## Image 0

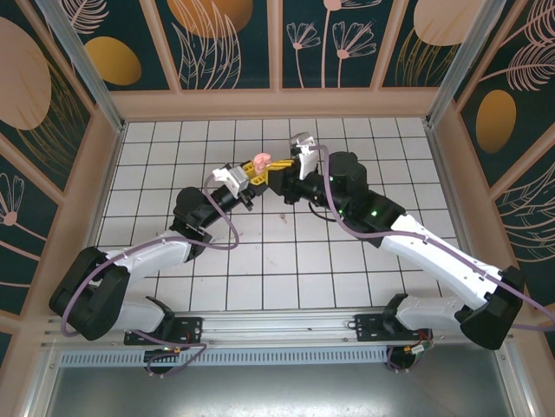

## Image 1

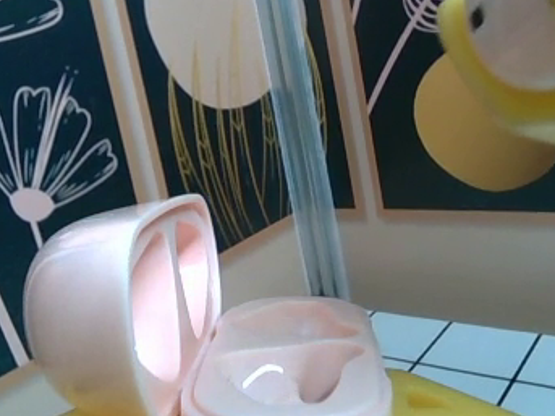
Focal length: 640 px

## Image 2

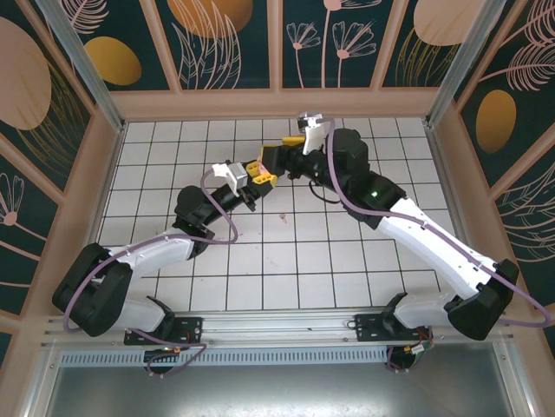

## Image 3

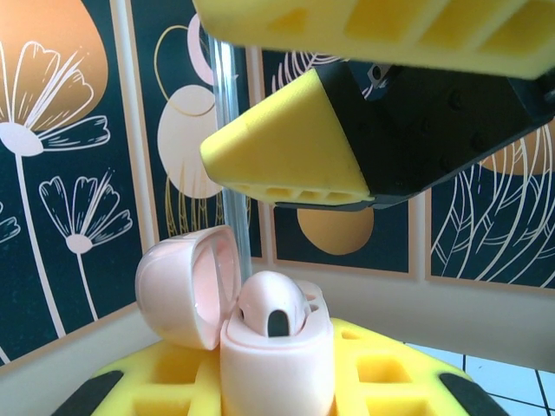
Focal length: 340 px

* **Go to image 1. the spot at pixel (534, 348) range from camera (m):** 0.65
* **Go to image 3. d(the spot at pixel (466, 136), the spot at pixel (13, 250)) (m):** 0.55
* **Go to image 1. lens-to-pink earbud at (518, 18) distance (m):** 0.05
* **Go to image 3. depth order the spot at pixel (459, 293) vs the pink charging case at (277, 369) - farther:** spot at pixel (459, 293)
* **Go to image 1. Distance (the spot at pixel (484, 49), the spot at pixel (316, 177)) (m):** 0.81
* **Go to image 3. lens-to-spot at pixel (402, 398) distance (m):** 0.06
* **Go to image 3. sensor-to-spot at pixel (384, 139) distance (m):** 0.14
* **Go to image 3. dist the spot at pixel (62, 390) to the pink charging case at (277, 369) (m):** 0.63
